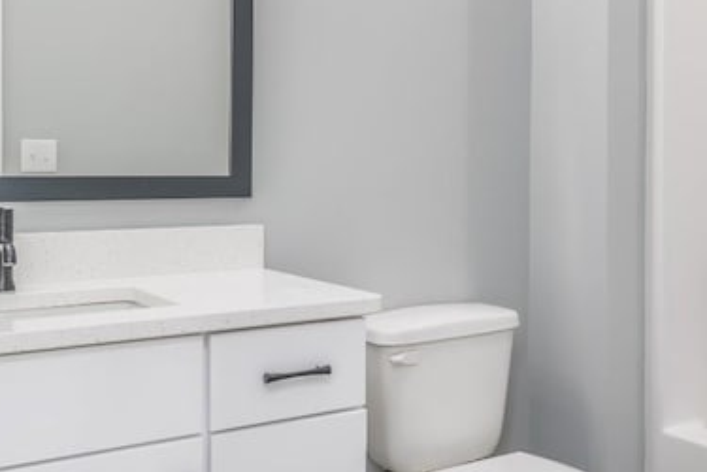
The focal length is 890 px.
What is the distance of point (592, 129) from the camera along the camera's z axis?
6.98 ft

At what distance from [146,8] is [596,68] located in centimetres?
105

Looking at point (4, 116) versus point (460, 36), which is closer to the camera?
point (4, 116)

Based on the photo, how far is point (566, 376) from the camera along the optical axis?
7.33 ft

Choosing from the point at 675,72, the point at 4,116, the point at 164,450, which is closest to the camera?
the point at 164,450

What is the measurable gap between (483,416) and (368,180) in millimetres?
612

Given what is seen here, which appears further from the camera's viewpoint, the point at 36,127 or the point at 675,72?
the point at 675,72

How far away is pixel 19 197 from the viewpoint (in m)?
1.73

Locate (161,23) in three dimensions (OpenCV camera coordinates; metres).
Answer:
(-0.39, -0.43, 1.84)

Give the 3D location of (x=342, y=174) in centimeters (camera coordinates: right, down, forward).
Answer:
(-2, -14, 207)

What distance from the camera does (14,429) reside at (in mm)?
1272

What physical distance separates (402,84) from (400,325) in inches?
23.3

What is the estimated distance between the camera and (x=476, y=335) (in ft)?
6.62

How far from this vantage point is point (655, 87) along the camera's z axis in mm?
2105

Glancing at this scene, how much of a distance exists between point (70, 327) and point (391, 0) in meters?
1.17

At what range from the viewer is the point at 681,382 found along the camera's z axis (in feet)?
7.02

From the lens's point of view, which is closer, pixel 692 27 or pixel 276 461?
pixel 276 461

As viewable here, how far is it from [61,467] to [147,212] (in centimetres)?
67

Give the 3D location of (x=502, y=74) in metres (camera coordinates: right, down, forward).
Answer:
(0.39, -0.42, 2.28)

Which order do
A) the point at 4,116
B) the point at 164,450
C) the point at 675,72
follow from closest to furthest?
the point at 164,450, the point at 4,116, the point at 675,72

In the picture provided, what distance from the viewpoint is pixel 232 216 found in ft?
6.38

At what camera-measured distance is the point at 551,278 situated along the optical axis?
89.9 inches

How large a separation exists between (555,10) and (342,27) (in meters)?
0.59
